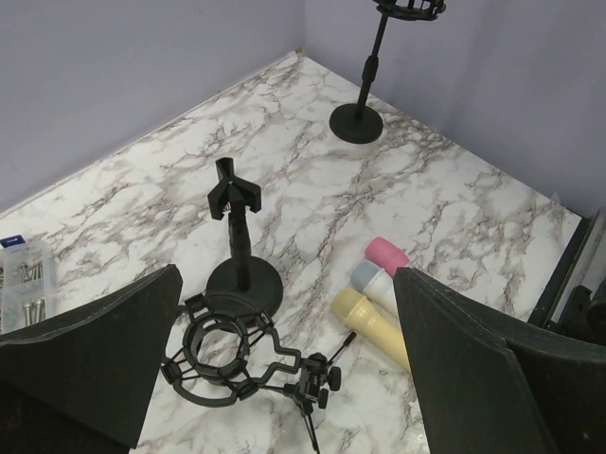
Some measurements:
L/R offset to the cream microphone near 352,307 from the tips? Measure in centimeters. Right 6.9 centimeters.
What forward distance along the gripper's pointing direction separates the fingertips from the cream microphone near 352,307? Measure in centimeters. 15.6 centimeters.
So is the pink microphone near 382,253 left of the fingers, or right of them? Right.
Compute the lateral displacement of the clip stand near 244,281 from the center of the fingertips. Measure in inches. Left 3.0 inches.
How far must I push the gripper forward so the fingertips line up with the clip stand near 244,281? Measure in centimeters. 18.8 centimeters.
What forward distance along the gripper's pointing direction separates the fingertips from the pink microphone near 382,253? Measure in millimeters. 247 millimeters.
